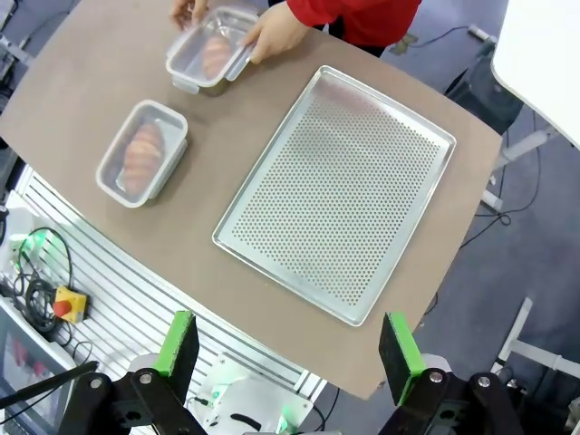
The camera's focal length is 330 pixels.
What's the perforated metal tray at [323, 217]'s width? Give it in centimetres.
31
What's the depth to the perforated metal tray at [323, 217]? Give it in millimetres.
578
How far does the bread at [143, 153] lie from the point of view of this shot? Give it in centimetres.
57
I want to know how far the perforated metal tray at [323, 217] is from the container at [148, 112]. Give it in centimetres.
40
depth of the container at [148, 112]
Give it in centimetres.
58
